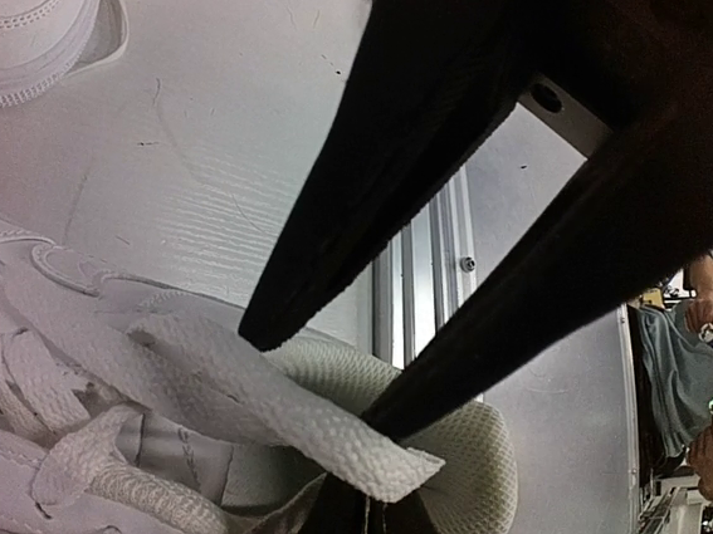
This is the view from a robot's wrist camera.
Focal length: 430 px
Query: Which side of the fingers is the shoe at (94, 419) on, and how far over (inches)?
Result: Left by 1.8 in
